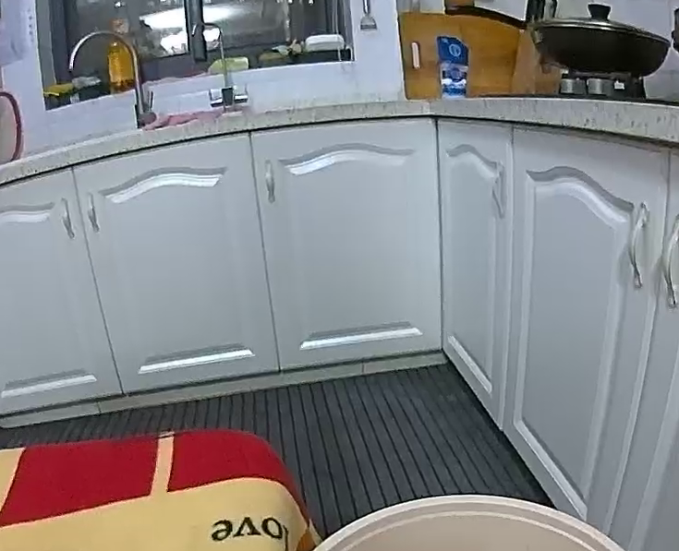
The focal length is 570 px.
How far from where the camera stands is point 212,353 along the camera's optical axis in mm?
1539

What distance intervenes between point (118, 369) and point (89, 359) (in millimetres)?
92

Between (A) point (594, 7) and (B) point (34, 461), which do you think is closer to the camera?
(B) point (34, 461)

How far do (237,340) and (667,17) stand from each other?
57.00 inches

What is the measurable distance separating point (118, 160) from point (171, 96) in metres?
0.532

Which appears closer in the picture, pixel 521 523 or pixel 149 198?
pixel 521 523

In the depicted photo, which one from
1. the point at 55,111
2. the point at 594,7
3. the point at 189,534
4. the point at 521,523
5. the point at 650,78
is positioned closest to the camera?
the point at 189,534

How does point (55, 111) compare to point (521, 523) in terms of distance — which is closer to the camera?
point (521, 523)

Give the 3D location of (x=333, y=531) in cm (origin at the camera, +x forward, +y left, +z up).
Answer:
(100.7, 1.4, -48.3)

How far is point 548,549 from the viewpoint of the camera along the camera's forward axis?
38.6 centimetres

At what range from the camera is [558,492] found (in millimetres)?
896

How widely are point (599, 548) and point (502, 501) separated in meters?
0.088

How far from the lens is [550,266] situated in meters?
0.921

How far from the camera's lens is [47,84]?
177.7 cm

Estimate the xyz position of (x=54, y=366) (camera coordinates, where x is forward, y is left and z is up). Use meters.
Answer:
(1.475, 0.813, -0.223)

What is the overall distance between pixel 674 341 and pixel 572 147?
338 mm

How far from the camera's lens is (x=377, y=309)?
1568 millimetres

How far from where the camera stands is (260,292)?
4.941 ft

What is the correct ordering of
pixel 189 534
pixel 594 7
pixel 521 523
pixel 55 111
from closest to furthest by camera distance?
pixel 189 534, pixel 521 523, pixel 594 7, pixel 55 111

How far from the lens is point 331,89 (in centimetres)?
190.2

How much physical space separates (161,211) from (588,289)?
3.386 ft

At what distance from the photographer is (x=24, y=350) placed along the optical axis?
144.6 cm

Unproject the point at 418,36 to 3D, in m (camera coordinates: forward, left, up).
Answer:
(1.568, -0.221, 0.716)
